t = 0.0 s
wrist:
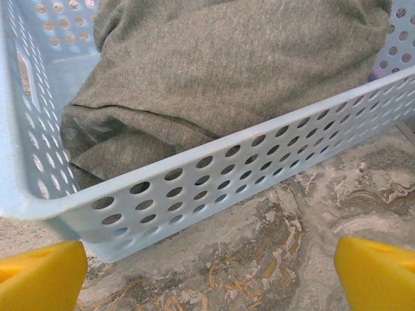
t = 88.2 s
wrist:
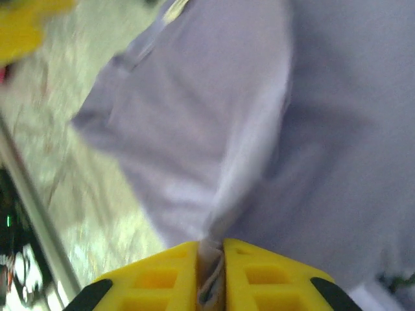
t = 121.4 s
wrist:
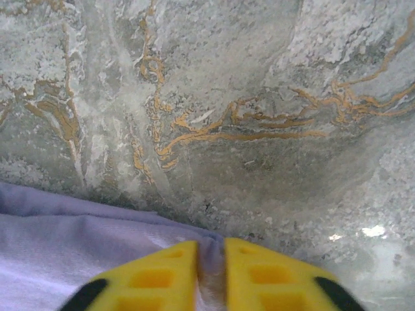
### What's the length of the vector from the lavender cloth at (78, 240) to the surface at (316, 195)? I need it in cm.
9.6 centimetres

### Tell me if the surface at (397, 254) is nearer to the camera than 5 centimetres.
no

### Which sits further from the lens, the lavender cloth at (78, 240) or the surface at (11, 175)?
the surface at (11, 175)

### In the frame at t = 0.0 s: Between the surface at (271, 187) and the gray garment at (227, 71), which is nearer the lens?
the gray garment at (227, 71)

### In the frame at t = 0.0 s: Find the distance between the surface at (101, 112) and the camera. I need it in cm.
13.8 centimetres

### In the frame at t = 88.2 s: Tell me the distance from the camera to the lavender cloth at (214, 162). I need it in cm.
18.2 centimetres

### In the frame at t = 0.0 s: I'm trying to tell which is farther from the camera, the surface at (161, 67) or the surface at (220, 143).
the surface at (161, 67)

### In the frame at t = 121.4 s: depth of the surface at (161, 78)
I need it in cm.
10.1 centimetres

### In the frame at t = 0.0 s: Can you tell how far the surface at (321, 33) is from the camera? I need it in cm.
13.6 centimetres

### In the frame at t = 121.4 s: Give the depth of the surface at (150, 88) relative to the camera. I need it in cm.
10.3 centimetres

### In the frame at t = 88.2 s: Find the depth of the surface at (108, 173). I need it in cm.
24.7 centimetres

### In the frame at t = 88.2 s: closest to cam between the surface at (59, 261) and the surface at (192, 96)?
the surface at (192, 96)

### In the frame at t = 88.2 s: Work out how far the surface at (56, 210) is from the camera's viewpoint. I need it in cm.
29.5 centimetres

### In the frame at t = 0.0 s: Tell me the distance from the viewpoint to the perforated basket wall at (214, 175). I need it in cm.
12.3 centimetres

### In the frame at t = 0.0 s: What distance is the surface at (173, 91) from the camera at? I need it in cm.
12.8 centimetres

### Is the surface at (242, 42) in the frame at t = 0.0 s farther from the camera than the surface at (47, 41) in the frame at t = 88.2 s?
no

